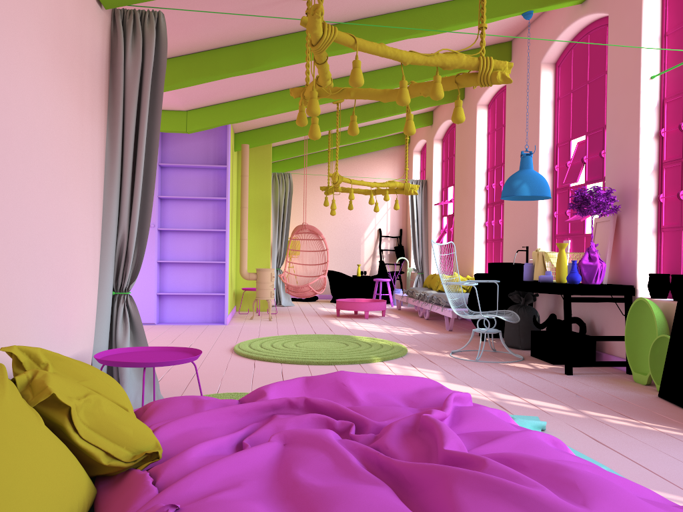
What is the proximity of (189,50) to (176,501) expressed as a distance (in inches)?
200

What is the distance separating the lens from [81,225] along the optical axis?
3588mm

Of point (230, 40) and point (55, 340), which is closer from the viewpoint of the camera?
point (55, 340)

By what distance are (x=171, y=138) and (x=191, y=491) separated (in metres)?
7.88

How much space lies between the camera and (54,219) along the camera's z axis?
3.13 metres

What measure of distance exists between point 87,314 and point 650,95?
5.12 meters

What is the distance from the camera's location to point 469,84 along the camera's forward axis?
433cm

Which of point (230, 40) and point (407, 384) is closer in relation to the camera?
point (407, 384)

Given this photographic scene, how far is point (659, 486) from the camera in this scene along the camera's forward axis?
8.92ft

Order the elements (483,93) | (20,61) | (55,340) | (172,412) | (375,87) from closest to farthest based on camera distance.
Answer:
1. (172,412)
2. (20,61)
3. (55,340)
4. (375,87)
5. (483,93)

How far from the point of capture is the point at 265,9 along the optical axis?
523 centimetres

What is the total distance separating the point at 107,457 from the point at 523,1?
6.16 meters

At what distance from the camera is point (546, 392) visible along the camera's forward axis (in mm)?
4615

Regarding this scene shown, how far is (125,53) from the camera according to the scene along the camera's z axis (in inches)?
163

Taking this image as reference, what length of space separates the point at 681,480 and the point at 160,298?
742 cm

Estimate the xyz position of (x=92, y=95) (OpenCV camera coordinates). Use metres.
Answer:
(-1.58, -1.06, 3.76)

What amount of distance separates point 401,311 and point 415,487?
991cm

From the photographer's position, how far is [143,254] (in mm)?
4177

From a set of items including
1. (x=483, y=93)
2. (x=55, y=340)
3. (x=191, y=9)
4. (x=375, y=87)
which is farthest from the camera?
(x=483, y=93)

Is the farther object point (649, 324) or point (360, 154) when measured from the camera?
point (360, 154)

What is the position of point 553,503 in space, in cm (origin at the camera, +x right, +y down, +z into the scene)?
(54, 61, 151)

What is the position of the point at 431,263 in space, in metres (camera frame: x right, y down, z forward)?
(1.89, 0.02, 12.36)

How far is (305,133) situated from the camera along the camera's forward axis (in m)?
10.0
